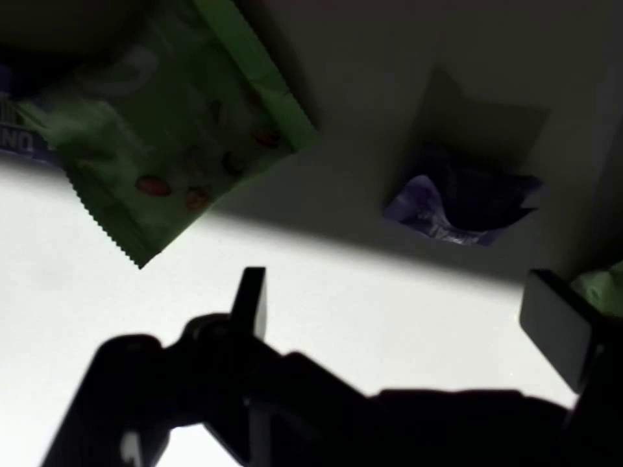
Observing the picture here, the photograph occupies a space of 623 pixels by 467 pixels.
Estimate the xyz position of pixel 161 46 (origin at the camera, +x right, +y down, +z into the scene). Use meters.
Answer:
(-0.056, -0.070, 0.177)

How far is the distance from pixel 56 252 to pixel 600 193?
0.283 meters

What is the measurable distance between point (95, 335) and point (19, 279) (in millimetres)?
50

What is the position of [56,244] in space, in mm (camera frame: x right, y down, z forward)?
(-125, 5, 232)

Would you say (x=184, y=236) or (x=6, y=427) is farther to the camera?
(x=6, y=427)

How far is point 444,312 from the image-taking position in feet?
0.933

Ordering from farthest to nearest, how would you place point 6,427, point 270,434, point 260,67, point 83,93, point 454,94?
point 6,427
point 454,94
point 260,67
point 83,93
point 270,434

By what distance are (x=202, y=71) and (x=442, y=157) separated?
0.362ft

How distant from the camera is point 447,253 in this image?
0.264 meters

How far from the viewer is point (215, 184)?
20.5 centimetres

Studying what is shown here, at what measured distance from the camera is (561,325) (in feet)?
0.452

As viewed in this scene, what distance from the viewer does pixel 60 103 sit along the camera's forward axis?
175 millimetres

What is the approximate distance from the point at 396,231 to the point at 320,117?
0.075m

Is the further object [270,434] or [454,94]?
[454,94]

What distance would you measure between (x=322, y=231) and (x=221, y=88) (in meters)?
0.089

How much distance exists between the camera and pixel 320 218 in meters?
0.243

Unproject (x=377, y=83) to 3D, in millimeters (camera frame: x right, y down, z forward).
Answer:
(29, -67, 212)

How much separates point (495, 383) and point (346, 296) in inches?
5.16

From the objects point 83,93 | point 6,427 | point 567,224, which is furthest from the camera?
point 6,427

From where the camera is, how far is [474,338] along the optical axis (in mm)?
297

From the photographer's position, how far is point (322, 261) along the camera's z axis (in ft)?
0.840

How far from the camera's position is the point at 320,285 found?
0.865 ft

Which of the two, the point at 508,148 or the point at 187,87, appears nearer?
the point at 187,87
